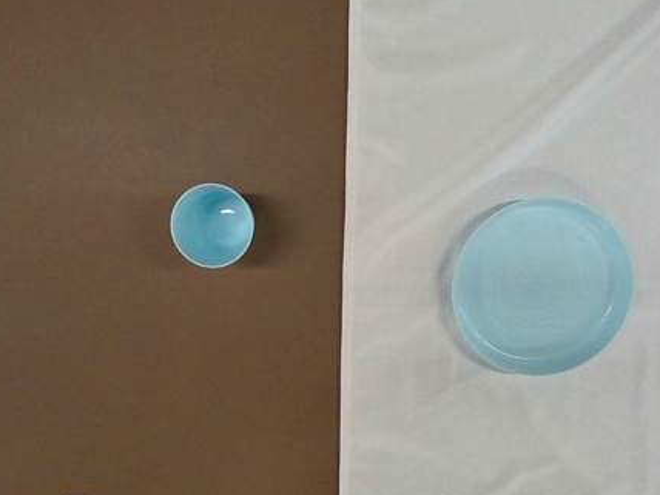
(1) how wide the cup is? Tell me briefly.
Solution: Somewhere near 8.7 centimeters.
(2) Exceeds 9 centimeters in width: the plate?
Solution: yes
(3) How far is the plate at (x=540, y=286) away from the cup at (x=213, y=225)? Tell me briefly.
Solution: Looks like 34.5 centimeters.
